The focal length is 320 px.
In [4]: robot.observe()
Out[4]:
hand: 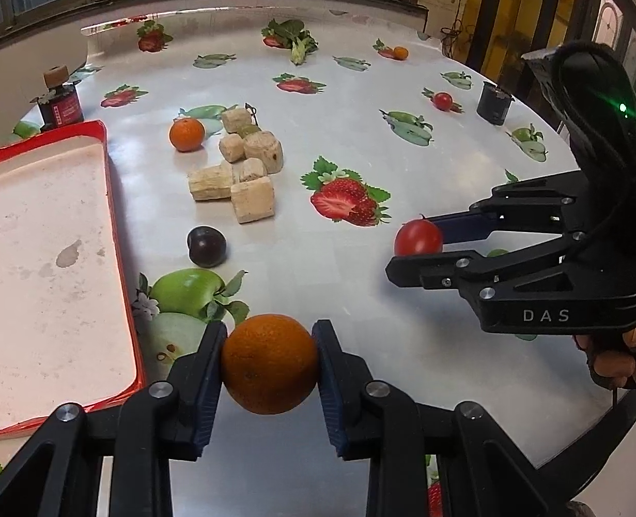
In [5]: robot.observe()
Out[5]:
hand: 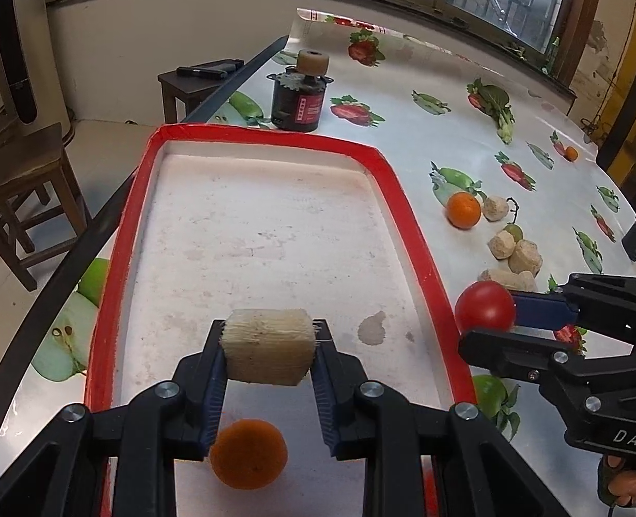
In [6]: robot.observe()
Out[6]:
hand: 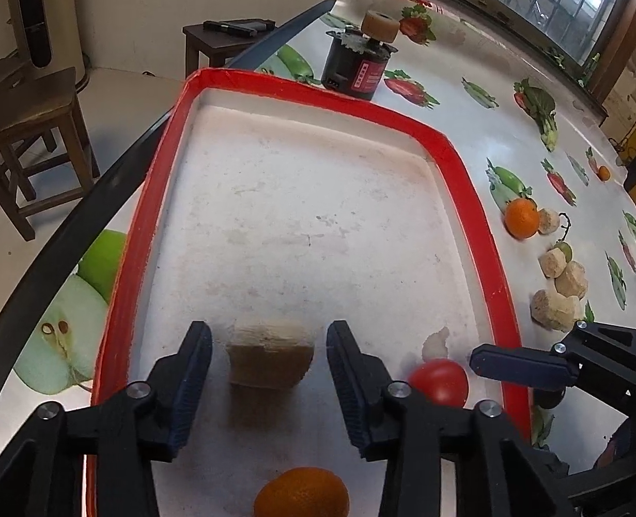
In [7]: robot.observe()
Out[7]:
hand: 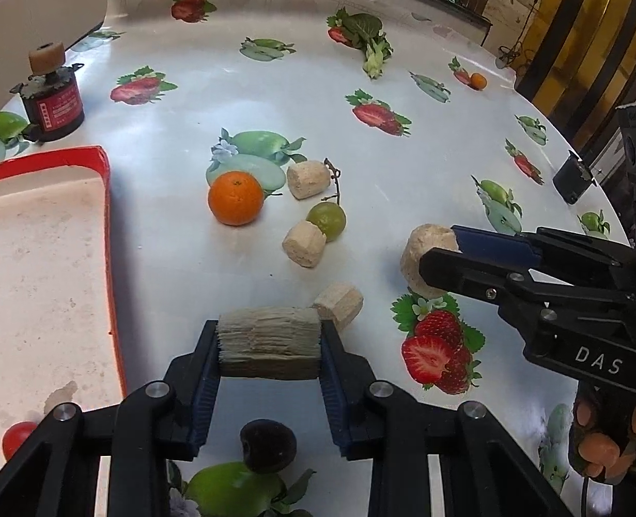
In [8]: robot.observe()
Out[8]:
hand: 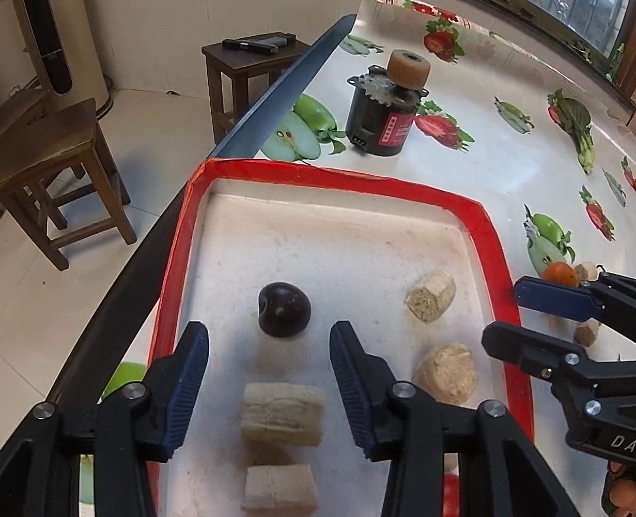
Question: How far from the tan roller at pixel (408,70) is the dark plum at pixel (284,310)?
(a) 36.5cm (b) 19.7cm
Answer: (b)

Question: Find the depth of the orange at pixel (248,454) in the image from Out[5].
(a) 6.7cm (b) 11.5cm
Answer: (b)

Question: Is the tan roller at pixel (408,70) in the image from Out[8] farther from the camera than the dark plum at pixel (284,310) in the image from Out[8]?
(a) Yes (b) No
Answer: (a)

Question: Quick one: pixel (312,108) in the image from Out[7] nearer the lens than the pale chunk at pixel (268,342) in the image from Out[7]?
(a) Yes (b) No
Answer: (b)

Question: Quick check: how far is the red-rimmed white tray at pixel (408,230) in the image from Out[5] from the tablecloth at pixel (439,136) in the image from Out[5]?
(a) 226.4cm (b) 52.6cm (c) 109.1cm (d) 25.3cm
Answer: (d)

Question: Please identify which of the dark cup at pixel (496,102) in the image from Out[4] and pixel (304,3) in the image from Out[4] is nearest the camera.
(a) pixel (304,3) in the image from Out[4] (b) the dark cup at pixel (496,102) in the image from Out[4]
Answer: (b)

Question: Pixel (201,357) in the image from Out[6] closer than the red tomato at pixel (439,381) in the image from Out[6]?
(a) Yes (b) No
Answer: (a)

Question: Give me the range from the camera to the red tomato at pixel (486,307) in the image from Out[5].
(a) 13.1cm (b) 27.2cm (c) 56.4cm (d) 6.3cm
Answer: (a)

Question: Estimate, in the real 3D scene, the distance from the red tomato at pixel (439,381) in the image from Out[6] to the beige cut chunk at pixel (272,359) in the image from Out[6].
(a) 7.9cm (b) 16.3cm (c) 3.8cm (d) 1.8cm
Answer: (a)

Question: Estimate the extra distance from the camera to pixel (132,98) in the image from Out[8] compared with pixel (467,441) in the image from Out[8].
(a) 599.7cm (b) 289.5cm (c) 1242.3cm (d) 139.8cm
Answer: (d)

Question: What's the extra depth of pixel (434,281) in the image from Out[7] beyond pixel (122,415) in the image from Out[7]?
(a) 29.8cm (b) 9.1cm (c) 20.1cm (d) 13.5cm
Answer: (b)

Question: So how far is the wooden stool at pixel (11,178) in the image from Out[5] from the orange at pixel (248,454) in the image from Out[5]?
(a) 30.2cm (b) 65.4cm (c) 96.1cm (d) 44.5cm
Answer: (c)

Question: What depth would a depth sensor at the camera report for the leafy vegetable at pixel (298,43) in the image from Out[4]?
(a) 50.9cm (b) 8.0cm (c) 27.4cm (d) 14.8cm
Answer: (a)

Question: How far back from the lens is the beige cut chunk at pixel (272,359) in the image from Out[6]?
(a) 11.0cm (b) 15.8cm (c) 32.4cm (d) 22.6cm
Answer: (a)

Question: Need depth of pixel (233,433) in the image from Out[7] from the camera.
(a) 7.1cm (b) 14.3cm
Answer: (b)

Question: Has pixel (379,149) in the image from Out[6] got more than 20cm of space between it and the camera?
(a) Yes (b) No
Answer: (a)

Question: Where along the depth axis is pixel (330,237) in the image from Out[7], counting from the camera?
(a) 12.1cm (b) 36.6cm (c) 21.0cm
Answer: (c)

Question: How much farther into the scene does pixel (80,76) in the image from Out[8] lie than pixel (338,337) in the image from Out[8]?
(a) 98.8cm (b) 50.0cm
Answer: (a)

